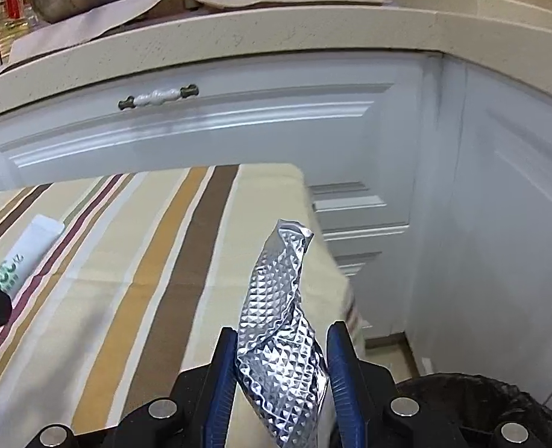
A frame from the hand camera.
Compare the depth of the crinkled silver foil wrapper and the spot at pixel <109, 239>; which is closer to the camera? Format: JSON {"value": "crinkled silver foil wrapper"}
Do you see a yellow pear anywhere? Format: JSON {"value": false}
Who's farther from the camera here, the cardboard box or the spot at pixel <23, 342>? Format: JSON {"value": null}
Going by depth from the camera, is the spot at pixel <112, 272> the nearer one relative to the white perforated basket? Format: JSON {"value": null}
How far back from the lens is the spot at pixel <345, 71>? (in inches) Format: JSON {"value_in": 19}
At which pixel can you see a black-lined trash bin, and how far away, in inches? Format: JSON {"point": [507, 413], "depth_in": 12}
